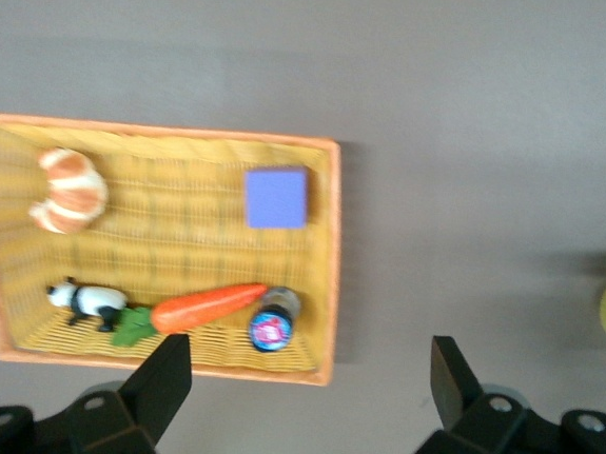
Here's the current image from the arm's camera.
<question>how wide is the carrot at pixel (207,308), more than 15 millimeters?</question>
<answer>Yes</answer>
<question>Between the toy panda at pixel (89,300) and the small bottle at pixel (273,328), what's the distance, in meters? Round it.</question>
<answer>0.24 meters</answer>
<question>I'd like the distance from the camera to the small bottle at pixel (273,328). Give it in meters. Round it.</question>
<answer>0.43 meters</answer>
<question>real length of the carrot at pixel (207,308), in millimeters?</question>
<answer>131 millimeters</answer>
